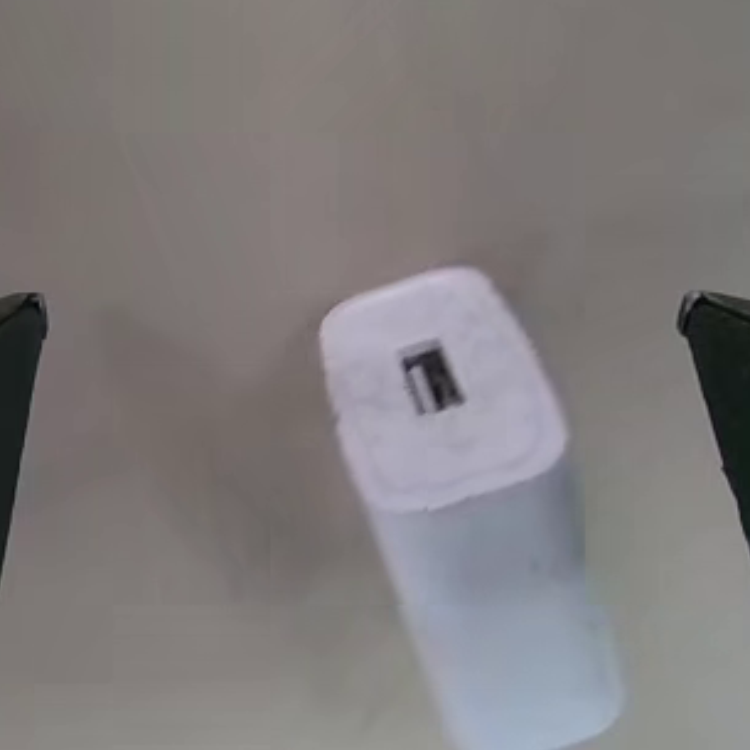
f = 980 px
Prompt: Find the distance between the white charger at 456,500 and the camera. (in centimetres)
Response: I'd estimate 9.2 centimeters.

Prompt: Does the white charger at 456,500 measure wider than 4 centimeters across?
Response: no

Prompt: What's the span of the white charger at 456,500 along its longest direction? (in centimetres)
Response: Roughly 5.8 centimeters at its longest.

